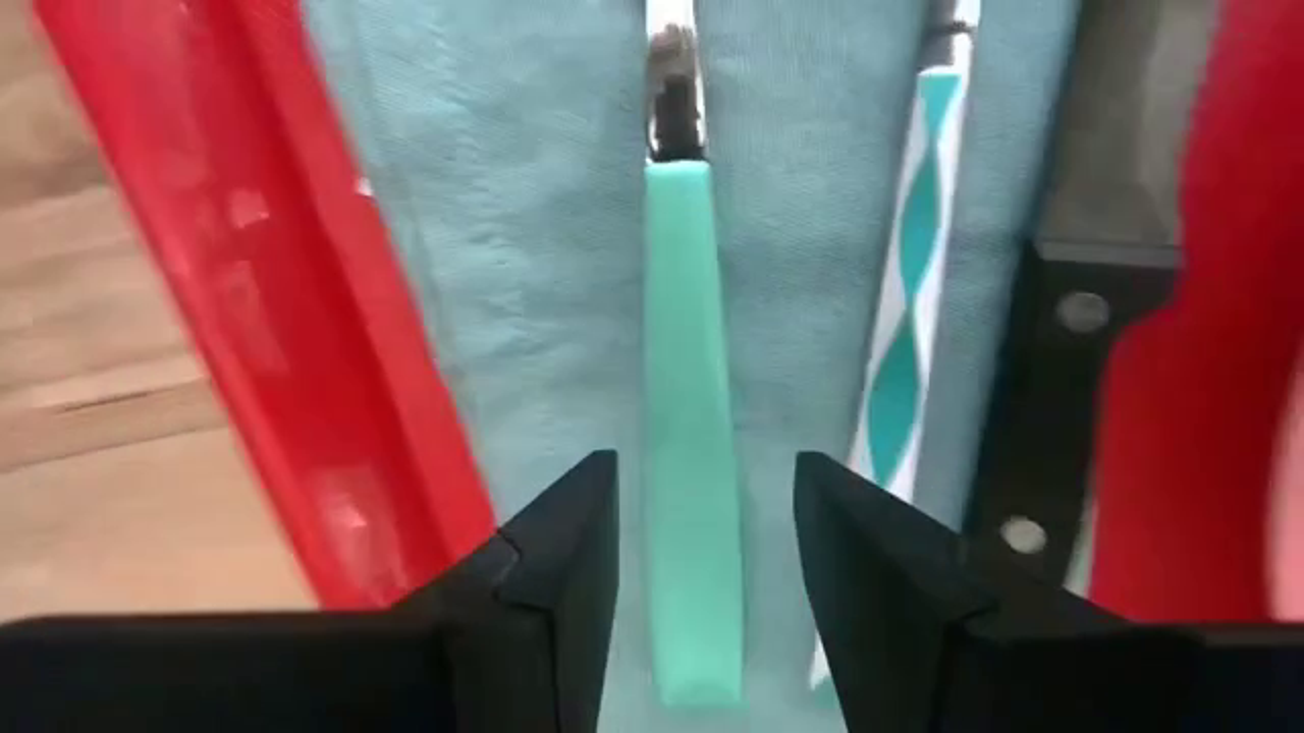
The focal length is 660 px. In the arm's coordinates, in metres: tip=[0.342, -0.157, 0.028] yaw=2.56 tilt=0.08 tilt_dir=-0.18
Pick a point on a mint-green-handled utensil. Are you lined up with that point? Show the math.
Mint-green-handled utensil: pixel (691, 410)
Spot straight below the gripper: (717, 452)
Error right in the image ≈ -0.005 m
Error up in the image ≈ 0.008 m
Image right, in the arm's axes = (cos(yaw), sin(yaw)) = (cos(2.56), sin(2.56)) = (-0.836, 0.549)
Image up, in the arm's axes = (-sin(yaw), cos(yaw)) = (-0.549, -0.836)
Move = error right · image right + error up · image up = -0.005 · (-0.836, 0.549) + 0.008 · (-0.549, -0.836) = (0.000, -0.009) m
Goal = tip + move = (0.342, -0.157) + (0.000, -0.009) = (0.342, -0.166) m
Distance to move = √(0.000² + (-0.009)²) = 0.009 m
Lined up (within 0.02 m)? 0.009 < 0.02, so yes
